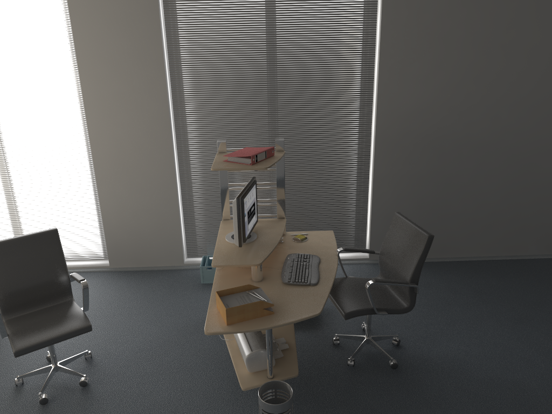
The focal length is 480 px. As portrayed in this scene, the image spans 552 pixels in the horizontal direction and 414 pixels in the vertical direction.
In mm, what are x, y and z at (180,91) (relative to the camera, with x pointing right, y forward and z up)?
(-913, 4589, 1110)

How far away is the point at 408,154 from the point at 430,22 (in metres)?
1.23

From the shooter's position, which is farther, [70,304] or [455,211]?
[455,211]

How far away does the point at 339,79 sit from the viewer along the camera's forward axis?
459 cm

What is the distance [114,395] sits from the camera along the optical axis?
11.1 feet

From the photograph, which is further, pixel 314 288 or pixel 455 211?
pixel 455 211

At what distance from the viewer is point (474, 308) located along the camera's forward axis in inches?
170

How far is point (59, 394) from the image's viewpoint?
3393mm

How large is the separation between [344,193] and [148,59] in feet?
7.64

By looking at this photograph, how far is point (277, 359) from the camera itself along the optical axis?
10.7 ft

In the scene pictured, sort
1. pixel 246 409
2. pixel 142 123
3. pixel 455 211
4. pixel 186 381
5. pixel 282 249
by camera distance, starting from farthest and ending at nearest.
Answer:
1. pixel 455 211
2. pixel 142 123
3. pixel 282 249
4. pixel 186 381
5. pixel 246 409

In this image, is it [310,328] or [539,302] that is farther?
[539,302]

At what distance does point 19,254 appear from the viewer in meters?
3.41

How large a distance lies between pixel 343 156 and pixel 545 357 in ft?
8.10

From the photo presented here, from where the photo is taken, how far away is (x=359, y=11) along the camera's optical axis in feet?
14.4

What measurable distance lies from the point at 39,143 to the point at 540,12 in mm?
4961

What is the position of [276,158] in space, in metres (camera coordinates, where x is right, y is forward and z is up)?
(0.01, 3.66, 0.37)

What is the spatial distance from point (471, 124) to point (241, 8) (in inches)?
97.4

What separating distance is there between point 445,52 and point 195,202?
285 cm

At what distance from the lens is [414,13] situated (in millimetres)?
4334

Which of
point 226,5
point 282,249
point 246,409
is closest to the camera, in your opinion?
point 246,409

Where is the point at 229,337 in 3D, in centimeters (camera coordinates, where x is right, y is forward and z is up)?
(-34, 352, -96)

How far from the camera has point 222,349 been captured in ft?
12.6
